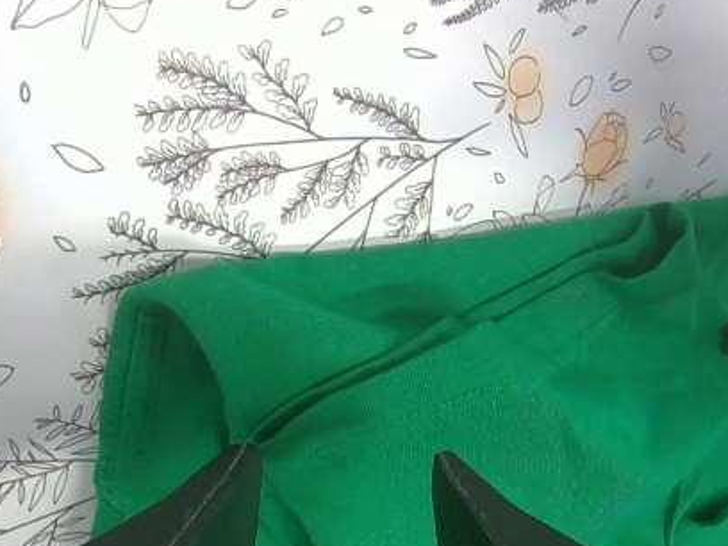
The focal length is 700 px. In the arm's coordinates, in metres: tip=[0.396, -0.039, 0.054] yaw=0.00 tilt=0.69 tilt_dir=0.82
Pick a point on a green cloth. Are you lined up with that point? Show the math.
Green cloth: at (548, 354)
Where the gripper would land if it went straight down: (314, 440)
Error right in the picture ≈ 0.080 m
Error up in the picture ≈ 0.003 m
Picture right, in the arm's axes = (cos(yaw), sin(yaw)) = (cos(0.00), sin(0.00)) = (1.000, 0.000)
Picture up, in the arm's axes = (-sin(yaw), cos(yaw)) = (0.000, 1.000)
Move = error right × picture right + error up × picture up = 0.080 × (1.000, 0.000) + 0.003 × (0.000, 1.000) = (0.080, 0.003) m
Target = tip + move = (0.396, -0.039) + (0.080, 0.003) = (0.476, -0.036) m
Distance to move = √(0.080² + 0.003²) = 0.080 m
Lined up (within 0.02 m)? 0.080 ≥ 0.02, so no
